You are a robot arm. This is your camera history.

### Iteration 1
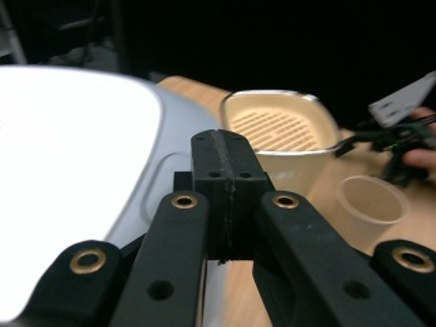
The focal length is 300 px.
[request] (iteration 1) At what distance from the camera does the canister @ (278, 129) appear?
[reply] Approximately 41.5cm.

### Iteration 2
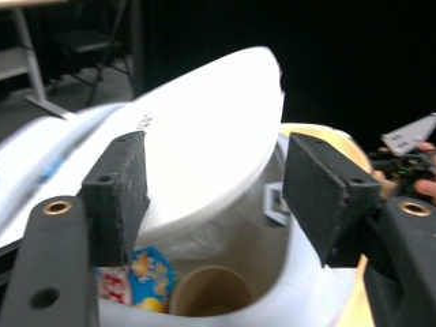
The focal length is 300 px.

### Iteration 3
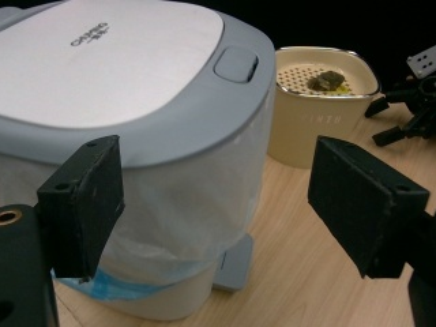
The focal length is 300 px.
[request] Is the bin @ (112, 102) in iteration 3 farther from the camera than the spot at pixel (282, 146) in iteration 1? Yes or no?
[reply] No.
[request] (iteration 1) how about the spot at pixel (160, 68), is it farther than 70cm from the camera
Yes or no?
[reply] Yes.
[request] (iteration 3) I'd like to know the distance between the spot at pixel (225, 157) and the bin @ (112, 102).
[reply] Approximately 6.1cm.
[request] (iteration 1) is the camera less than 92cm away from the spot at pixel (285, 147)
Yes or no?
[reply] Yes.
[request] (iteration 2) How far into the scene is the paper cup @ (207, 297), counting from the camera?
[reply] Approximately 29.4cm.
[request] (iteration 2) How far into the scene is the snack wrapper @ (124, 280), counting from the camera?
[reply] Approximately 24.1cm.
